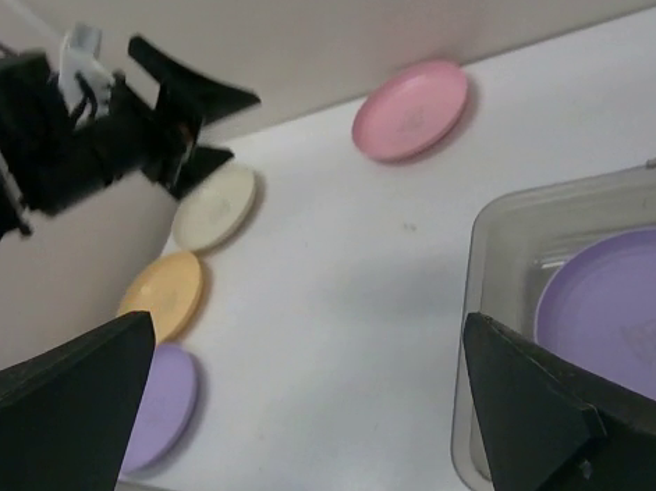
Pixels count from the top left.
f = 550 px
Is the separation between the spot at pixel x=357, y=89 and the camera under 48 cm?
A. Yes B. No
B. No
